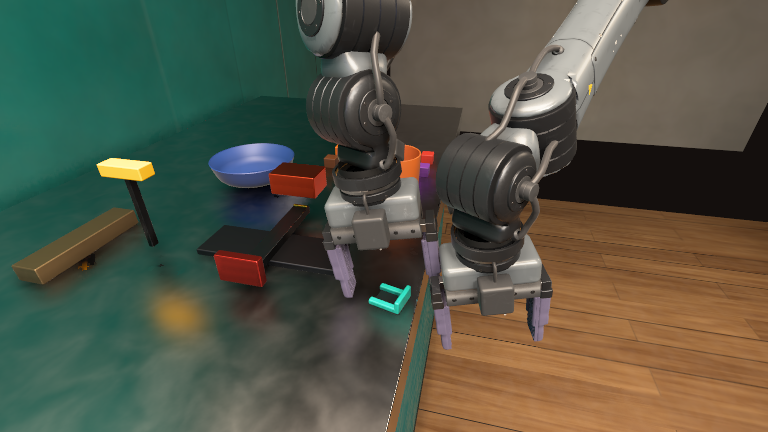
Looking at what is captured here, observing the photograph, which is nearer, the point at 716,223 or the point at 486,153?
the point at 486,153

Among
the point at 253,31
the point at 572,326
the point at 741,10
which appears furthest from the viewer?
the point at 741,10

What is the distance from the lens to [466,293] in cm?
38.5

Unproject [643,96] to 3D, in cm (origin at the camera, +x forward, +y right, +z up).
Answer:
(353.0, 241.7, 111.3)

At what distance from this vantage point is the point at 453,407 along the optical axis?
135.5 centimetres

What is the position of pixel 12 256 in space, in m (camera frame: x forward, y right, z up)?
(0.544, -0.534, -0.058)

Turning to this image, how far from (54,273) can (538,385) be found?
4.891 ft

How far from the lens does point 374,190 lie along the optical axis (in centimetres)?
36.2

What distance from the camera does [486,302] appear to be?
0.361 metres

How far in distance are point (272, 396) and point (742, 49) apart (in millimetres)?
4504

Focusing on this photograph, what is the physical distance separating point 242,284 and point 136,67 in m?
0.747

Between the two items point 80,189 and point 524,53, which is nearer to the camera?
point 80,189

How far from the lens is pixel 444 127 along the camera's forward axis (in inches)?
42.21

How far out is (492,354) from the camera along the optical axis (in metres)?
1.555

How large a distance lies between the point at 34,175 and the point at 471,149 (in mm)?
854

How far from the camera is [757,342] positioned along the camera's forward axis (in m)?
1.609

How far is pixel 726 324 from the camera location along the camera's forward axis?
1696 mm

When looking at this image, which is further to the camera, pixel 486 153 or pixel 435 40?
pixel 435 40

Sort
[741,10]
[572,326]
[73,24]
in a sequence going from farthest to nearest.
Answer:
[741,10], [572,326], [73,24]

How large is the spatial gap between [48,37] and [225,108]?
1.806ft

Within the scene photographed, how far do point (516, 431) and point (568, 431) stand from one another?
0.176 meters

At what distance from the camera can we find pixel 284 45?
159.0 centimetres

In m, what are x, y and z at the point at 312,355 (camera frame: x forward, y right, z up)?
(0.395, -0.075, -0.146)
